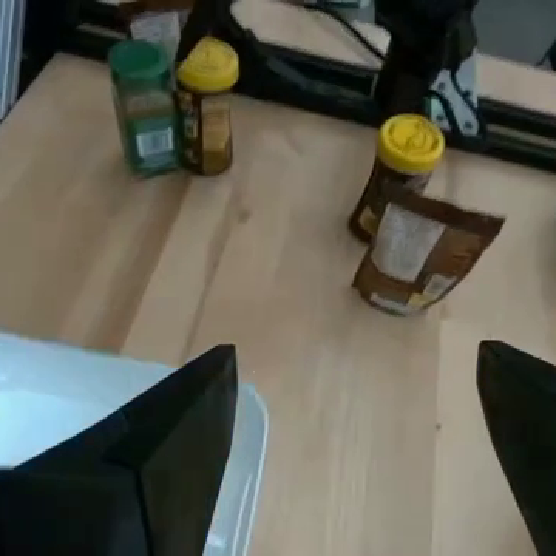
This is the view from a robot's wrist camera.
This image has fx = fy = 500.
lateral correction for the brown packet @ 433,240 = Right
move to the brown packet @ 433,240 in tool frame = 7.1 cm right / 3.7 cm down / 22.6 cm forward
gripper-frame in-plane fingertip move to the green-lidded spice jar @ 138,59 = 13.5 cm left / 7.8 cm up
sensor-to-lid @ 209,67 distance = 36.9 cm
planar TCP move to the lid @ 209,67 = 8.5 cm left / 7.3 cm up
